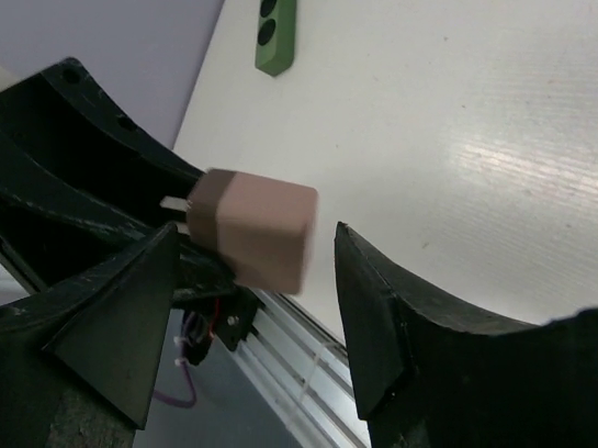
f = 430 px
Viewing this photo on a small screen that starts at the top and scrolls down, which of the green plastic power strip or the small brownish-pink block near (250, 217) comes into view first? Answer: the green plastic power strip
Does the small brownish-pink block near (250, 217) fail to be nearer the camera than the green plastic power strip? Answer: no
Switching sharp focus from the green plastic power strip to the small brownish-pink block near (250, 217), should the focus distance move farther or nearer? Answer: nearer
